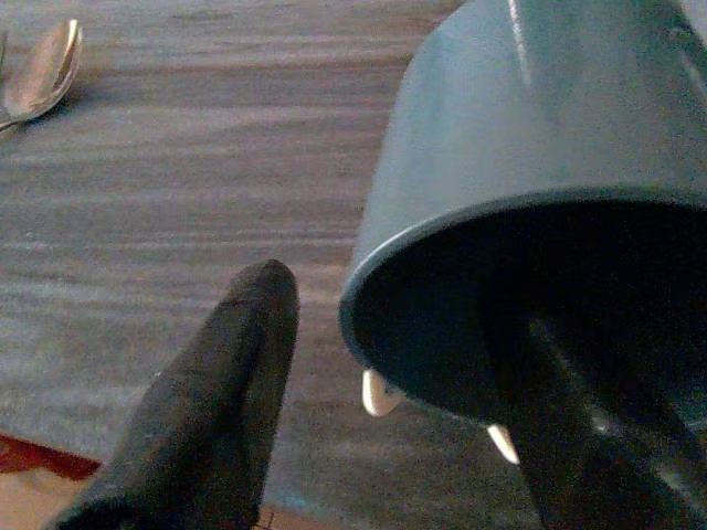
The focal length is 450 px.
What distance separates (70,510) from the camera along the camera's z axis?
49 millimetres

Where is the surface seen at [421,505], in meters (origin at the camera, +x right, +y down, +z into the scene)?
(0.017, 0.058, 0.105)

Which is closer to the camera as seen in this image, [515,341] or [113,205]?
[515,341]

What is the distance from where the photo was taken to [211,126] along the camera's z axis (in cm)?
21.4

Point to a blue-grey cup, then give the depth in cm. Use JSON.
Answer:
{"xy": [530, 187], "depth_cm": 5.9}

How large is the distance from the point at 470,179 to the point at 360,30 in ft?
0.775

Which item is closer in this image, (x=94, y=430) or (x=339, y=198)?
(x=94, y=430)

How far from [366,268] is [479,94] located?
0.126ft

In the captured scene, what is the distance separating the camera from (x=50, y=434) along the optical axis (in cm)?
12.6

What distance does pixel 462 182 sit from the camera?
0.213 ft

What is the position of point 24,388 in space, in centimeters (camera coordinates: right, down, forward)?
(-9.9, 3.9, 13.5)

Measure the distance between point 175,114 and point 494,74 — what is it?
18.9 centimetres

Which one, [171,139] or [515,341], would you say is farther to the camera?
[171,139]

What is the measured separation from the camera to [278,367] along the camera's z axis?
0.083 m

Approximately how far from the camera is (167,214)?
0.583 ft

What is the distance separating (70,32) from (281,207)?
0.178 m

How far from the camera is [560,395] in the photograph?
0.208ft

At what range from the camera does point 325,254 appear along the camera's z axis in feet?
0.512
